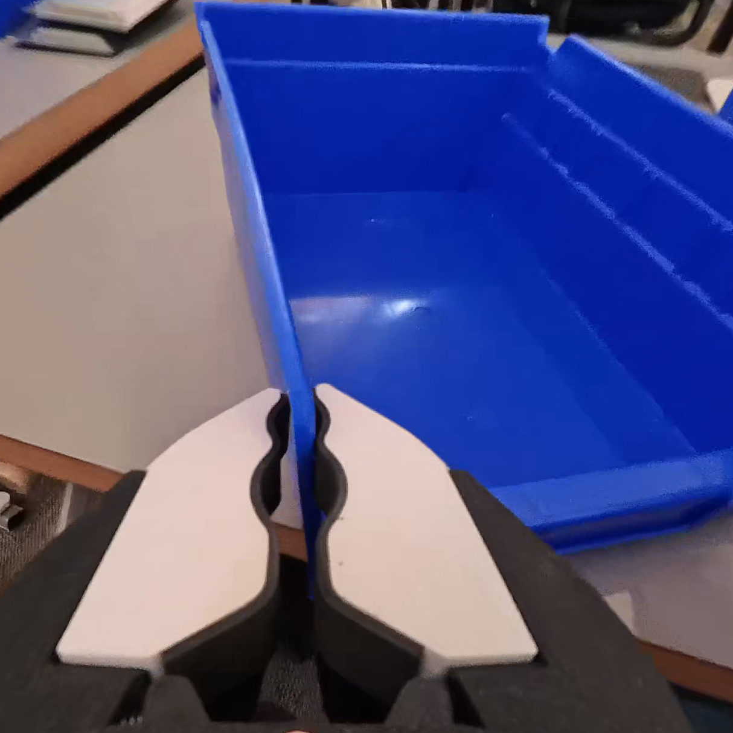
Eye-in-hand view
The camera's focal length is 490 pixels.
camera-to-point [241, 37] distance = 28.4 cm
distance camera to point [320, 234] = 32.2 cm
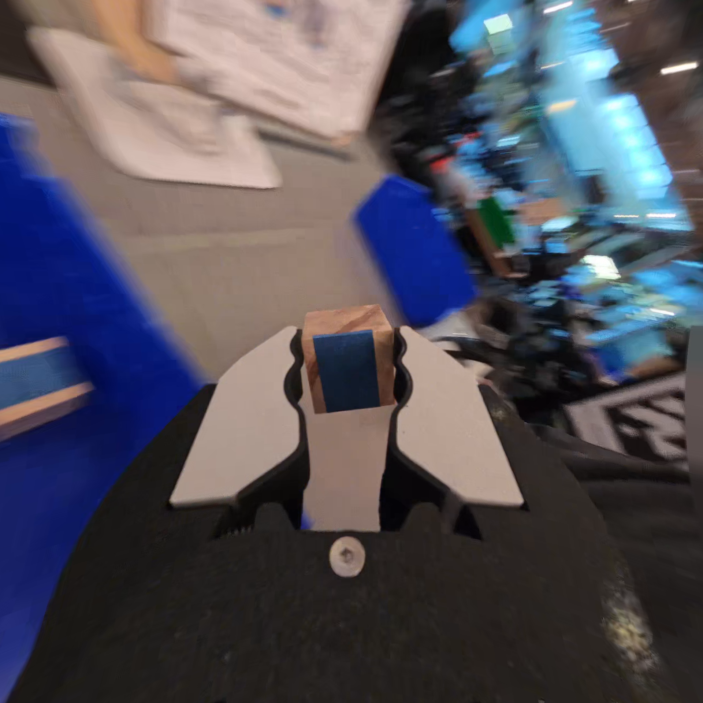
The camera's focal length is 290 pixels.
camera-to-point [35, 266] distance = 18.6 cm
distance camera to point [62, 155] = 26.1 cm
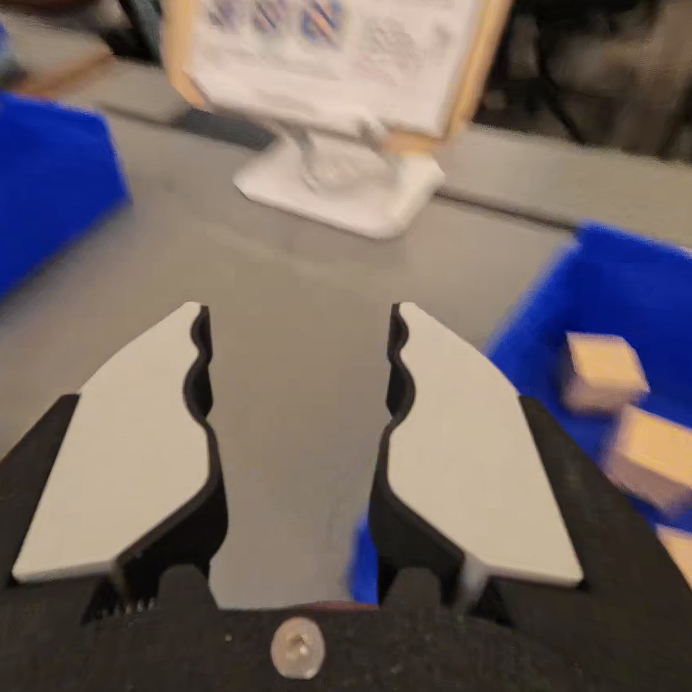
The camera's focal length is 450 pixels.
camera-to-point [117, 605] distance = 6.1 cm
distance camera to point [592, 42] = 260.0 cm
